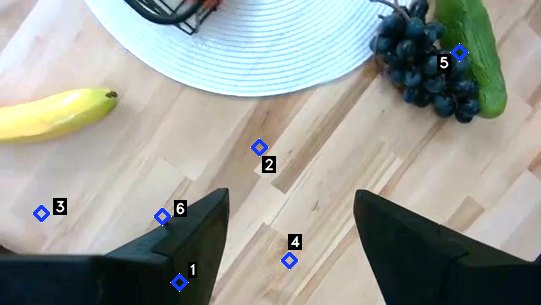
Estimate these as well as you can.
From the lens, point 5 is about 28 centimeters away.
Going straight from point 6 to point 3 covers 12 centimeters.
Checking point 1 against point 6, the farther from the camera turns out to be point 6.
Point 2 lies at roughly 30 centimeters from the camera.
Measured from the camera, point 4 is 32 centimeters away.
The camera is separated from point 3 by 28 centimeters.
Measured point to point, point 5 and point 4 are 29 centimeters apart.
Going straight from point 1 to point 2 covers 24 centimeters.
